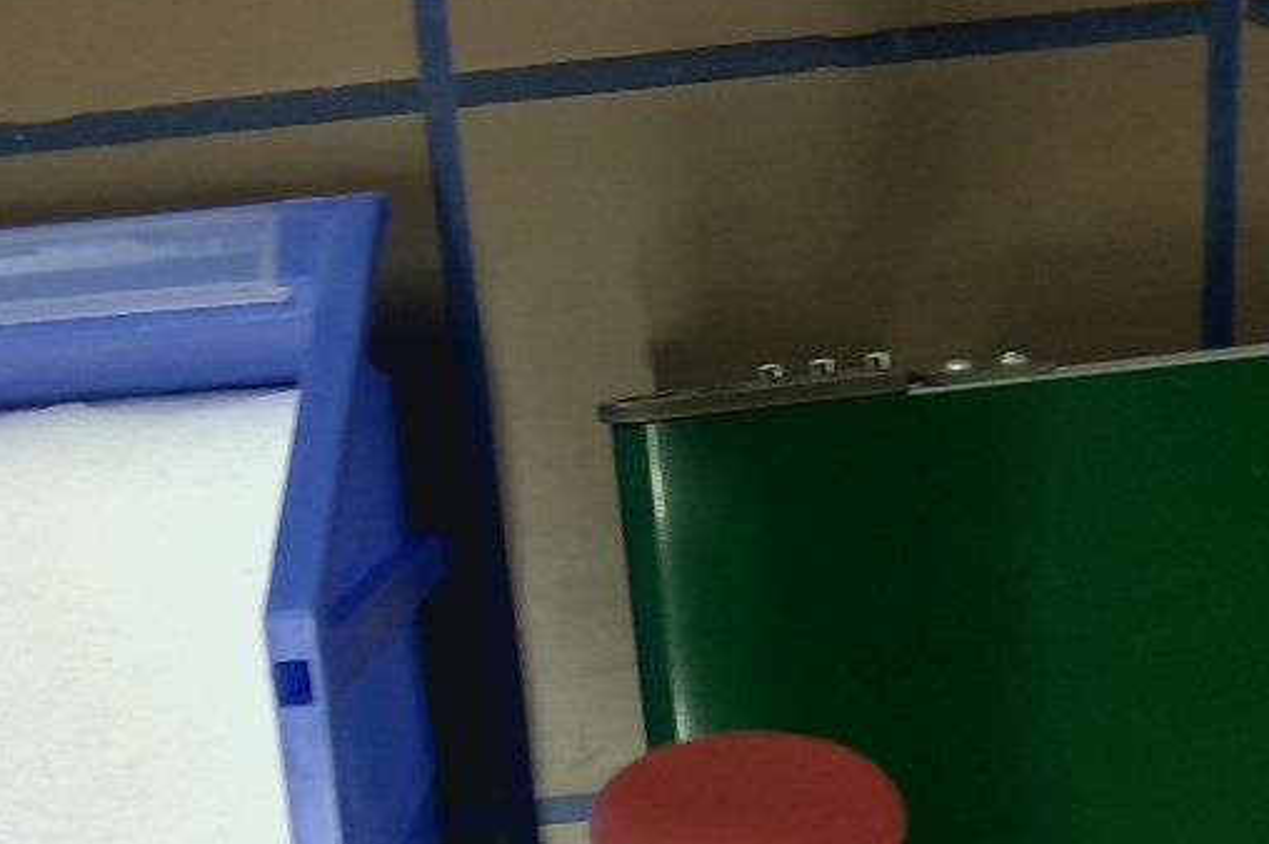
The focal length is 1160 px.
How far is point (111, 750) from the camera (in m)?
0.363
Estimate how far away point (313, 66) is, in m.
0.353
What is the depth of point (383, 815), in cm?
32.5
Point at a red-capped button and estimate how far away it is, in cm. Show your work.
Location: (740, 825)
Edge pixels: (593, 827), (905, 827)
Size in the image = 905 - 593 = 312 px
True size: about 4.1 cm
Depth = focal length * true size / size in the image = 1160 * 4.1 / 312 = 15.2 cm
